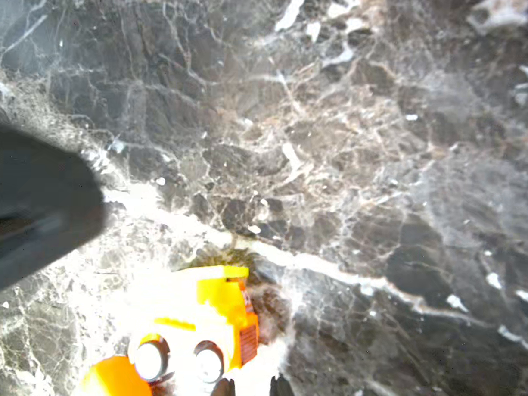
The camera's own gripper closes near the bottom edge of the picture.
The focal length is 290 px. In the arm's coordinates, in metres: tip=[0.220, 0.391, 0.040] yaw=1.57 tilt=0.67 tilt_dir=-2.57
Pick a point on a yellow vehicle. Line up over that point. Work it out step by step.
Yellow vehicle: at (209, 310)
Where the gripper would land: (274, 360)
Gap right in the picture ≈ -0.015 m
Gap up in the picture ≈ 0.022 m
Picture right, in the arm's axes = (cos(yaw), sin(yaw)) = (cos(1.57), sin(1.57)) = (0.001, 1.000)
Picture up, in the arm's axes = (-sin(yaw), cos(yaw)) = (-1.000, 0.001)
Move = gap right × picture right + gap up × picture up = -0.015 × (0.001, 1.000) + 0.022 × (-1.000, 0.001) = (-0.022, -0.015) m
Target = tip + move = (0.220, 0.391) + (-0.022, -0.015) = (0.198, 0.376) m
Length of the move = √((-0.022)² + (-0.015)²) = 0.027 m
Already lined up (within 0.02 m)? 0.027 ≥ 0.02, so no
